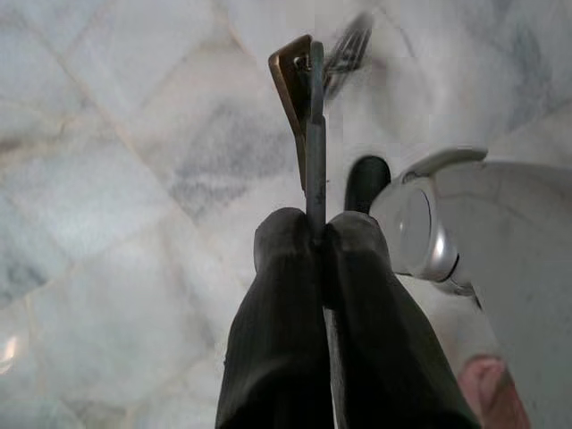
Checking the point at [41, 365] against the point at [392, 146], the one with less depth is the point at [392, 146].
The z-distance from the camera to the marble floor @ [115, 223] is 64.0 centimeters.
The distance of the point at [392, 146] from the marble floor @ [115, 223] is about 49.4 centimeters.
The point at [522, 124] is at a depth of 56.4 centimeters.
